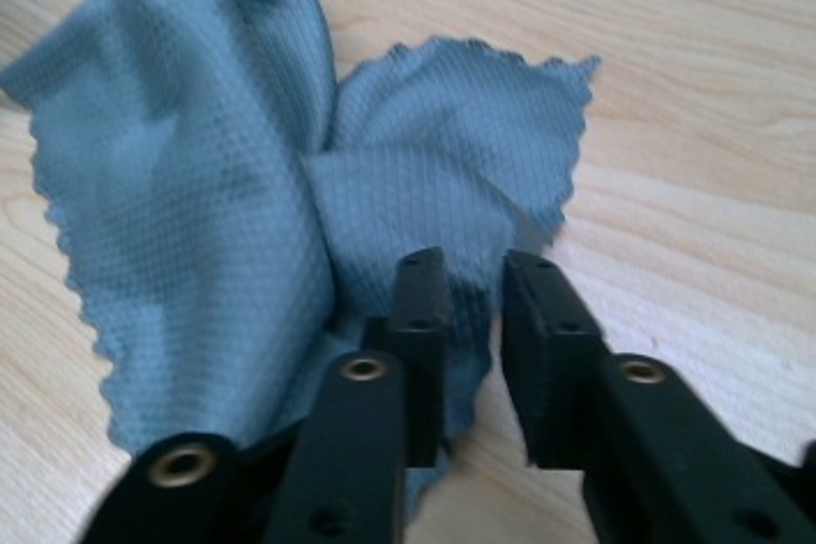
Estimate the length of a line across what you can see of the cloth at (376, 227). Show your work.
Actual span ~ 15.2 cm
Opposite edges: (58, 227), (556, 227)
Span in the image = 556 - 58 = 498 px
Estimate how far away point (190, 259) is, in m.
0.13
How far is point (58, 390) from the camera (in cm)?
13.4
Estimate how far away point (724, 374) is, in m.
0.13
